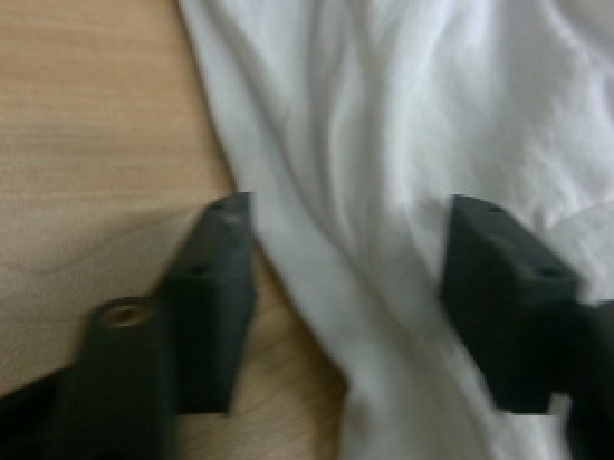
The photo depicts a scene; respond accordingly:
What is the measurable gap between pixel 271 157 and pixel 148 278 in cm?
4.2

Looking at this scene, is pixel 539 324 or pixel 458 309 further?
pixel 458 309

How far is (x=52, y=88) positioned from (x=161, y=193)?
0.037 metres

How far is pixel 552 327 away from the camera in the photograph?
7.3 cm

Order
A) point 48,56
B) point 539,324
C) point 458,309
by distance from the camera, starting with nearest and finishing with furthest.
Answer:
point 539,324 → point 458,309 → point 48,56

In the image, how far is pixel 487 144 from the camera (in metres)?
0.166

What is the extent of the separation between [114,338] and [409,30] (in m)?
0.139

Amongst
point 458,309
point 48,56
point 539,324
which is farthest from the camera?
point 48,56

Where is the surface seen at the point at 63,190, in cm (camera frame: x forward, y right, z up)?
(11.0, -5.6, 0.9)

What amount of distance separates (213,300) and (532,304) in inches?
1.85

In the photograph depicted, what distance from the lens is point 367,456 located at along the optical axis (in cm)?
9.6

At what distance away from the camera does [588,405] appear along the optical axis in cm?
6.6

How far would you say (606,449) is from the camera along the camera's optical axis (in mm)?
62

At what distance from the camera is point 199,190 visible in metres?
0.127

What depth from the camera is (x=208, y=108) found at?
0.456ft

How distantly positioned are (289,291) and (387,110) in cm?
6.2

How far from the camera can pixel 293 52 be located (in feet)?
0.456

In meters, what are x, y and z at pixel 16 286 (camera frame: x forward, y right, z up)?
(0.098, -0.059, -0.012)

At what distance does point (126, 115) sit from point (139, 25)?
0.033 meters

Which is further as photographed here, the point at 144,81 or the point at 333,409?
the point at 144,81

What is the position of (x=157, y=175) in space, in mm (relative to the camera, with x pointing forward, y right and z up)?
(123, -38, 14)

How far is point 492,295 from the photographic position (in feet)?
0.269
